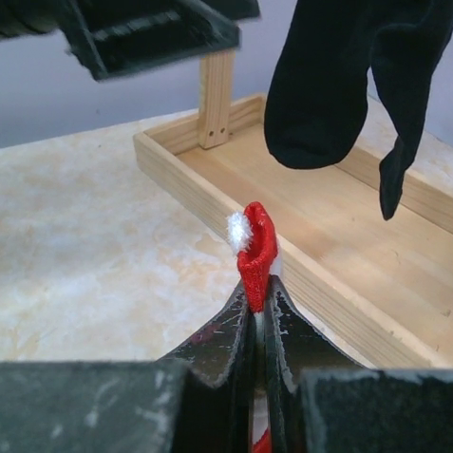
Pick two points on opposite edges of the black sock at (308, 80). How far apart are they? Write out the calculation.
True span ≈ 7.5 cm
Edges: (273, 78), (365, 85)
Span in the image = √((365 - 273)² + (85 - 78)²) = 92 px
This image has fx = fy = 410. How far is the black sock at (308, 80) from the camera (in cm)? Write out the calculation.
Depth = focal length · true span / span in the image = 410 · 7.5 / 92 = 33.4 cm
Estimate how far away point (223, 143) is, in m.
0.638
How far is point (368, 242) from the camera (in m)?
0.494
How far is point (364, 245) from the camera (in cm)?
48.9
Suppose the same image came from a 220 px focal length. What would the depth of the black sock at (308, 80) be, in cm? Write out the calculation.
Depth = focal length · true span / span in the image = 220 · 7.5 / 92 = 17.9 cm
